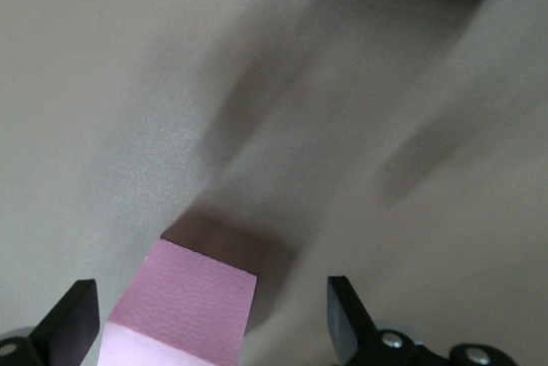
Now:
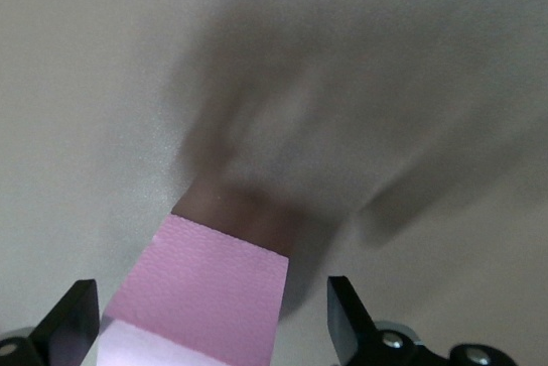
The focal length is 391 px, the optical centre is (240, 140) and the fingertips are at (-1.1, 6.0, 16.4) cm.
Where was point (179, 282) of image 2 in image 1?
[167, 296]
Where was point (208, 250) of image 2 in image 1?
[190, 269]
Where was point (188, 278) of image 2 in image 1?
[174, 292]
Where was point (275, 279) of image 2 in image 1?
[245, 294]
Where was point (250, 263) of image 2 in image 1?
[225, 280]
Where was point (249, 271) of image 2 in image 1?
[224, 287]
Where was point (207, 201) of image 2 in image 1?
[189, 229]
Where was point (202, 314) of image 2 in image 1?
[188, 323]
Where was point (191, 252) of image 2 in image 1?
[177, 271]
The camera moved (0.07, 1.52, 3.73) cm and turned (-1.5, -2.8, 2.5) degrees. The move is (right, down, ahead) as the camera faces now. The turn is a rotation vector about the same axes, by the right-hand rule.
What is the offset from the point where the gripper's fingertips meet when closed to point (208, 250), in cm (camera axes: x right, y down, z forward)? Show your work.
Match in image 1: (190, 269)
Lens distortion: small
Corrected for the turn = (190, 269) rotated by (1.5, 2.8, -2.5) degrees = (215, 259)
Disparity in y = 259 − 250 = 9 px, too small to triangulate
Depth by eye ≈ 16.7 cm
Right of the camera = (x − centre x) × depth ÷ focal length = (208 − 240) × 16.7 ÷ 391 = -1.4 cm
Down from the camera = (y − centre y) × depth ÷ focal length = (250 − 140) × 16.7 ÷ 391 = 4.7 cm
Offset = (right, down, depth) − fingertips = (-1.4, 4.7, 16.7) − (-1.1, 6.0, 16.4) = (-0.3, -1.3, 0.3) cm
Would closing now pinch that exact spot? maybe
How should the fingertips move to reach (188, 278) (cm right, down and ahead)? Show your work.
Match in image 1: (174, 292)
Lens distortion: small
Corrected for the turn = (174, 292) rotated by (1.5, 2.8, -2.5) degrees = (200, 282)
Disparity in x = 200 − 188 = 12 px
Pixels from centre = 200 − 240 = -40 px
Depth = (focal length × move right − pixels from centre × move ahead) ÷ disparity = (391 × 0.07 − (-40) × 3.73) ÷ 12 = (27.37 − (-149.2)) ÷ 12 = 176.57 ÷ 12 = 14.7 cm
Right of the camera = (x − centre x) × depth ÷ focal length = (188 − 240) × 14.7 ÷ 391 = -2.0 cm
Down from the camera = (y − centre y) × depth ÷ focal length = (278 − 140) × 14.7 ÷ 391 = 5.2 cm
Offset = (right, down, depth) − fingertips = (-2.0, 5.2, 14.7) − (-1.1, 6.0, 16.4) = (-0.9, -0.8, -1.7) cm
Would closing now pinch that exact spot? yes
